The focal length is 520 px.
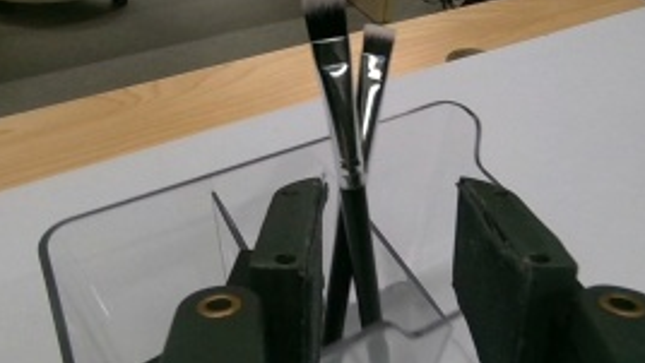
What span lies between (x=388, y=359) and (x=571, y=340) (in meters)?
0.060

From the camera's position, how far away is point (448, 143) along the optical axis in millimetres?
172

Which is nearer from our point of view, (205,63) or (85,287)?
(85,287)

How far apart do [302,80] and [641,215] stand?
0.785ft

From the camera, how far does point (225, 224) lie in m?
0.150

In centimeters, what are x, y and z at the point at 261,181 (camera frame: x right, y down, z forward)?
(-1.8, 0.0, 15.1)

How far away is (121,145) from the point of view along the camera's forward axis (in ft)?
1.080

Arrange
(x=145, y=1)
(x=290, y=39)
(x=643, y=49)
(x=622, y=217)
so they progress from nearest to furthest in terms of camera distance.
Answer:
1. (x=622, y=217)
2. (x=643, y=49)
3. (x=290, y=39)
4. (x=145, y=1)

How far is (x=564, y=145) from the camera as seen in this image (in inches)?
12.45

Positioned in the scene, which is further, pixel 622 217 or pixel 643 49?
pixel 643 49

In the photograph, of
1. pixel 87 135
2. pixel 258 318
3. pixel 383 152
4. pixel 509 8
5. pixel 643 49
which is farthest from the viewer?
pixel 509 8

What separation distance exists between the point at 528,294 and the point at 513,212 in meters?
0.020

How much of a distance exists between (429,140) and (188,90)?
246 mm

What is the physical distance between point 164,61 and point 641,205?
1.380 m

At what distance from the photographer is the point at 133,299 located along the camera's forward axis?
14.3 cm

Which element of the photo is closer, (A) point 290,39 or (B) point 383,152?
(B) point 383,152

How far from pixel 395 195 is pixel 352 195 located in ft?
0.126

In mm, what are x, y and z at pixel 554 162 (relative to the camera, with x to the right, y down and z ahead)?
(138, -11, 305)

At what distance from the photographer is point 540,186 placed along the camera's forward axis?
0.290m

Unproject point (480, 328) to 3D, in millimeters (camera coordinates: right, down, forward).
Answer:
(28, 26, 91)

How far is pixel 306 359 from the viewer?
0.079m

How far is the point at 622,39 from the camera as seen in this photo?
1.363 feet

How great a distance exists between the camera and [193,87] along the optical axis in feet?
1.240
